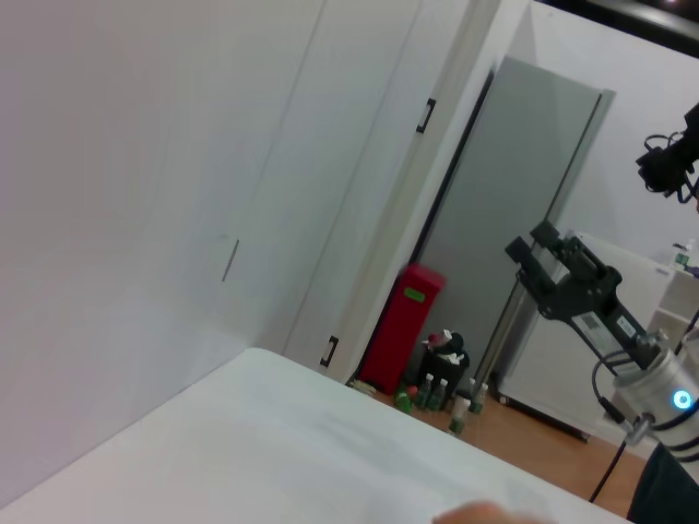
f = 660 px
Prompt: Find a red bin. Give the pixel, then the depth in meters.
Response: (x=403, y=329), 2.46m

